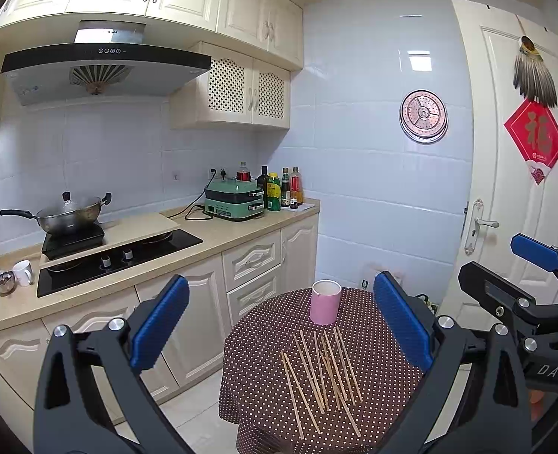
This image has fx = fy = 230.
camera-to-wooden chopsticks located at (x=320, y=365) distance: 0.472 m.
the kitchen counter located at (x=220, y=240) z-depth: 0.988 m.
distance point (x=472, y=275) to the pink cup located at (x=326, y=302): 0.519 m.
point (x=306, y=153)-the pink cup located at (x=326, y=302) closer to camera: The pink cup located at (x=326, y=302).
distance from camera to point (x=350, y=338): 0.553 m.
